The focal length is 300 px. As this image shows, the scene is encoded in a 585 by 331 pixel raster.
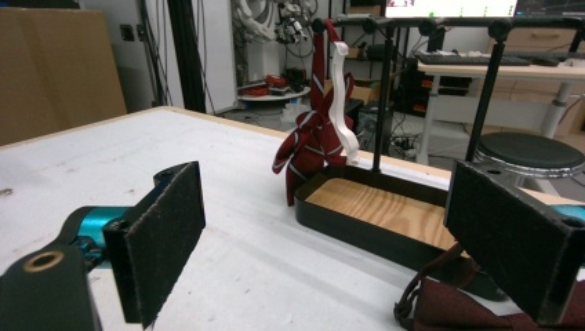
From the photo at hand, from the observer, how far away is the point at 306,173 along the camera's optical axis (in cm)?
33.2

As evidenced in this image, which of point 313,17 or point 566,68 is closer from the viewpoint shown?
point 566,68

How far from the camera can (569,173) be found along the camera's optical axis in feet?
2.973

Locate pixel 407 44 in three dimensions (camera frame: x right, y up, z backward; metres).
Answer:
(1.062, 1.111, -2.762)

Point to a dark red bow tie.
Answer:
[468, 304]

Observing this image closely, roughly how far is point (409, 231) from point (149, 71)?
224.6 centimetres

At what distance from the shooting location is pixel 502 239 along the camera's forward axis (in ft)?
0.239

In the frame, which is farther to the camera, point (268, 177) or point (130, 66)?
point (130, 66)

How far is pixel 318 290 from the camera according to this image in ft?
0.764

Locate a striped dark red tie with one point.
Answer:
(311, 148)

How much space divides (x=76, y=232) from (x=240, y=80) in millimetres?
3166

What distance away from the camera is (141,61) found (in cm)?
210.1

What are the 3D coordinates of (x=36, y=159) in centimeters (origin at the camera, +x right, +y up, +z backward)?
(-39.6, 0.8, -45.9)

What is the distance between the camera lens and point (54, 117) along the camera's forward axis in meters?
1.629

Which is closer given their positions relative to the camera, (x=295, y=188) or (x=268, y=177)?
(x=295, y=188)

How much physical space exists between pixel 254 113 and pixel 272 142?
243.3 cm

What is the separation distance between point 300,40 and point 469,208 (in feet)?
10.555

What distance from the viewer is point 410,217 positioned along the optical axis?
0.299 metres

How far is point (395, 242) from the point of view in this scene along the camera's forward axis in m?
0.248

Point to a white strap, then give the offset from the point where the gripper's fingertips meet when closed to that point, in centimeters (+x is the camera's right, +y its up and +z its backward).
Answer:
(341, 104), offset (3.8, 6.5, -17.5)
